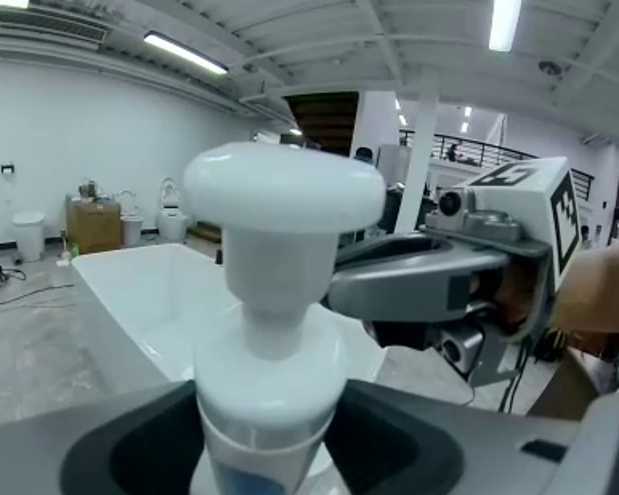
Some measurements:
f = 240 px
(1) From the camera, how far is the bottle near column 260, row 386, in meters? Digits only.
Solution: 0.085
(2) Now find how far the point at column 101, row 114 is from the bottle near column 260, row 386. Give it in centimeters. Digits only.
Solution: 413.0
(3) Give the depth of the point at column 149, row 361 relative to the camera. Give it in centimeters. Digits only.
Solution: 50.9
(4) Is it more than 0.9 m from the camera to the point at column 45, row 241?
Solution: yes
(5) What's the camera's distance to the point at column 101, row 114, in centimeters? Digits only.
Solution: 240.1
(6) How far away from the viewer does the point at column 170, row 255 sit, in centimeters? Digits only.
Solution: 147.1
